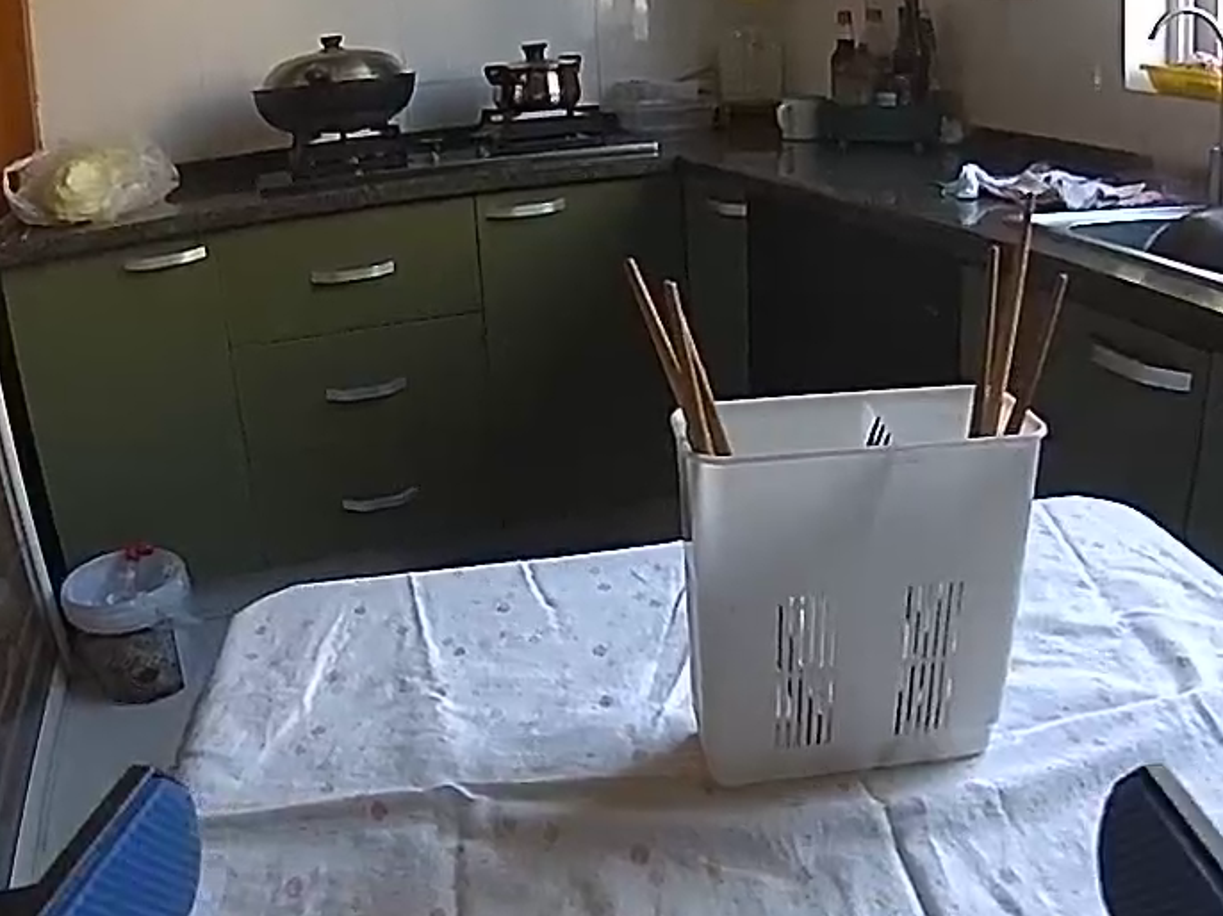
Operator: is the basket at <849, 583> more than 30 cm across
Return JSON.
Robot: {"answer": false}
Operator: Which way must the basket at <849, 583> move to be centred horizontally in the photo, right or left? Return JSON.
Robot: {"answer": "left"}
